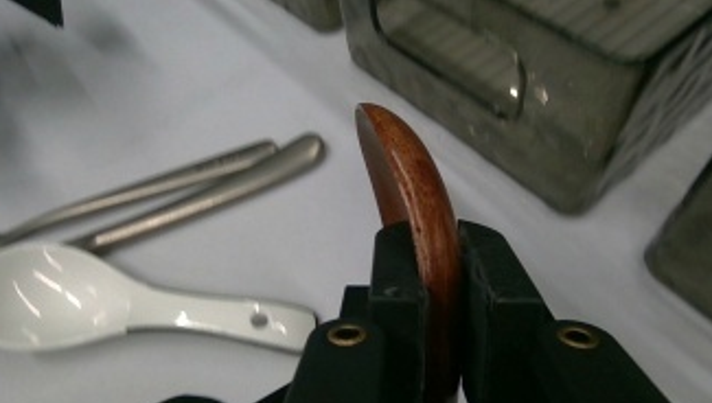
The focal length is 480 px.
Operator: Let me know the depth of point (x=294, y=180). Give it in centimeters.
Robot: 21.7 centimeters.
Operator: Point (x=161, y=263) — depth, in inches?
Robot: 8.0 inches.
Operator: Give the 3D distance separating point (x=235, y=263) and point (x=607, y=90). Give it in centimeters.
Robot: 14.9 centimeters.
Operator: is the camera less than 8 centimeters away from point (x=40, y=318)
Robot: No.
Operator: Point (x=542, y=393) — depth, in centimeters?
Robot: 6.3 centimeters.
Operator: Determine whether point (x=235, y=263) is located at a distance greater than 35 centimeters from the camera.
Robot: No.
